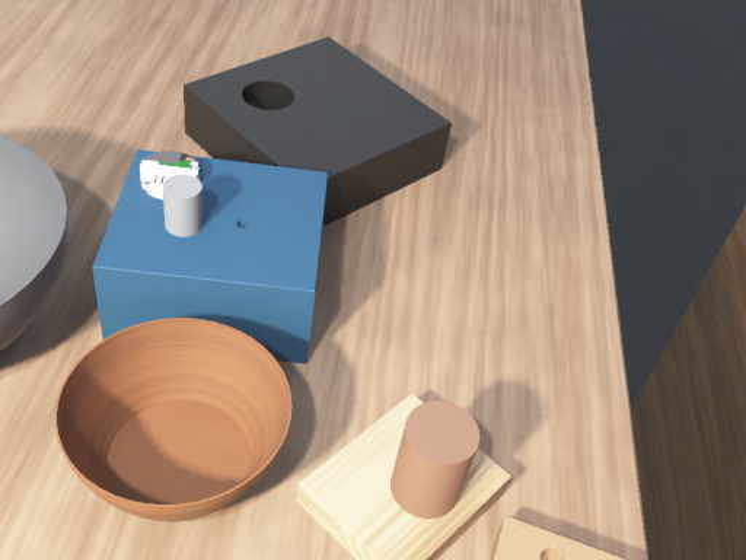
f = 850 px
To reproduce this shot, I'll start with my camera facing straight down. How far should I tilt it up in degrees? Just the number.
46
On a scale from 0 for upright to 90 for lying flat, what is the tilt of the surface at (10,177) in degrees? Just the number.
18
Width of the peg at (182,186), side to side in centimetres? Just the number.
2.0
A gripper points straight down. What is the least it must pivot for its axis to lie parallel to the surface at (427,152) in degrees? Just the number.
0
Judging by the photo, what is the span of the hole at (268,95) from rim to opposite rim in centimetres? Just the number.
3.6
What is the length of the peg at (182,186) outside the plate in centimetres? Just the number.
2.6
